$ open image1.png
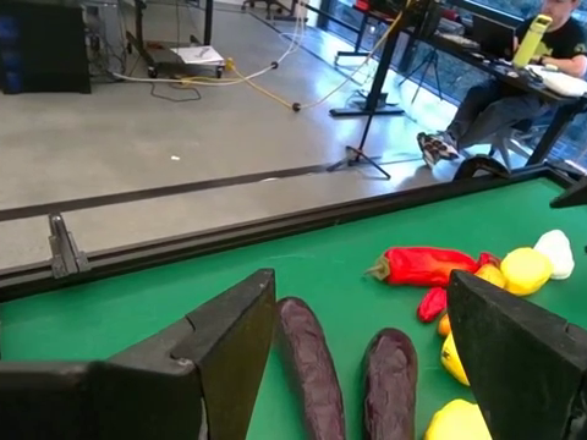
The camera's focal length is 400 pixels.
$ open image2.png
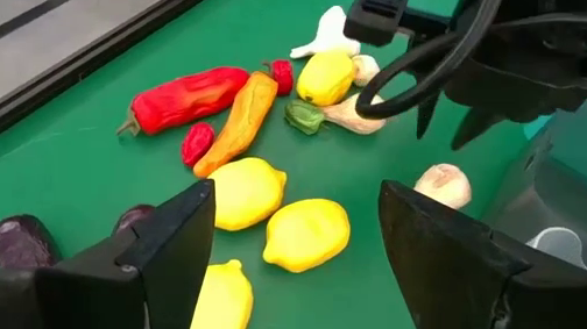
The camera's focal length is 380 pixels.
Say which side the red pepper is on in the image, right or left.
Left.
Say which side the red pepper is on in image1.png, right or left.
Right.
